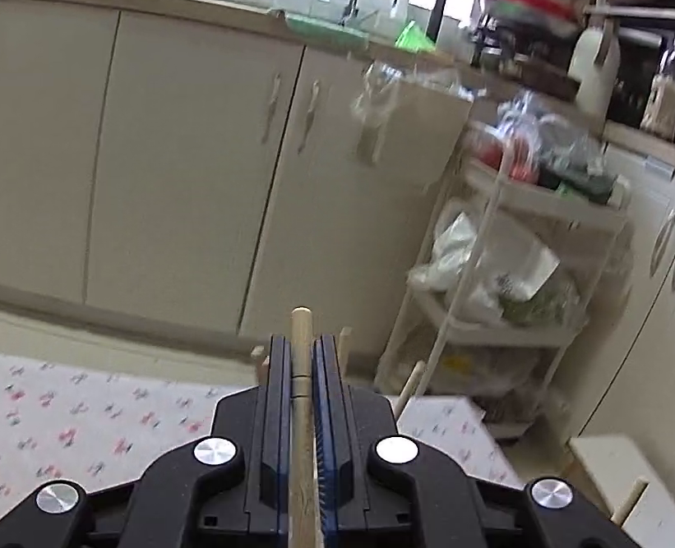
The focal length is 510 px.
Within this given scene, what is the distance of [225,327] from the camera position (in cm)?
117.9

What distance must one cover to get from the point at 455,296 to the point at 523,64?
1.804 ft

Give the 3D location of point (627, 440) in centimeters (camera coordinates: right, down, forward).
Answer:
(57.4, 33.9, 84.5)

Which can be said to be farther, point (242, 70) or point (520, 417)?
point (520, 417)

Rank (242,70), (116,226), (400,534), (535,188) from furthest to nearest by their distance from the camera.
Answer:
1. (116,226)
2. (242,70)
3. (535,188)
4. (400,534)

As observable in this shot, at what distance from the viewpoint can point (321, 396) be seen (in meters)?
0.101

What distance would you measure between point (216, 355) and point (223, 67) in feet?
2.224

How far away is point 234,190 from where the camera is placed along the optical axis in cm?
102.2

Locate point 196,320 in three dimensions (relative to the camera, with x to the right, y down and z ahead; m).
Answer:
(-0.330, 0.111, 1.158)

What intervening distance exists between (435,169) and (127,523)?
0.933 meters

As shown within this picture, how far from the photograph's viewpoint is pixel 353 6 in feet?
4.107

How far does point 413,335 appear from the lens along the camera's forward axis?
117.0 cm

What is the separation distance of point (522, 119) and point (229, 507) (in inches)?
37.78

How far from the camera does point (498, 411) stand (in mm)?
1130

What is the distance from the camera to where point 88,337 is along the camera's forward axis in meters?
1.110

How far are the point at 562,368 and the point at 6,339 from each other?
131.4 cm

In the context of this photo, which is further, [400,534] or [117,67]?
[117,67]

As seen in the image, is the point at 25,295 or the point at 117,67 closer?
the point at 117,67

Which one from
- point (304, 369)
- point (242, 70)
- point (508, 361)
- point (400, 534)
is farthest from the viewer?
point (508, 361)

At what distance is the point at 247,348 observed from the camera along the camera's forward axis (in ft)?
3.986

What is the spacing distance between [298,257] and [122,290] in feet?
1.368

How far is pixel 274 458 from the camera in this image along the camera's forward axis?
84 mm

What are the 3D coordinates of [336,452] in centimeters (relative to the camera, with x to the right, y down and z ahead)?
(0.0, 3.1, 8.5)
